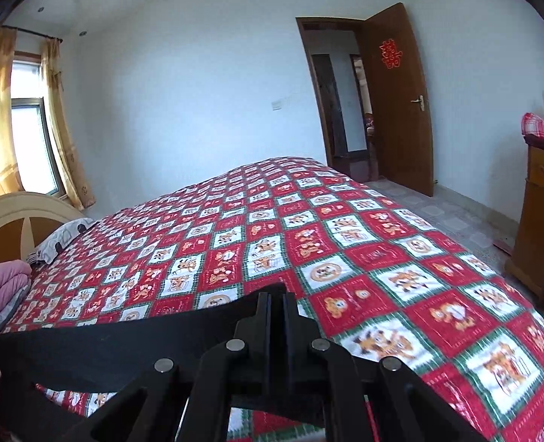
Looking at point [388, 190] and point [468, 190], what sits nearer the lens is point [468, 190].
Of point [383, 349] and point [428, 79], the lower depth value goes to point [383, 349].
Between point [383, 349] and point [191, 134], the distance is 239 centimetres.
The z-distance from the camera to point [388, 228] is 47 centimetres.
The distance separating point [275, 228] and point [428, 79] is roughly 216 centimetres.
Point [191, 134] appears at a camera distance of 214 centimetres.
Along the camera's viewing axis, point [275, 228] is 60 centimetres out.
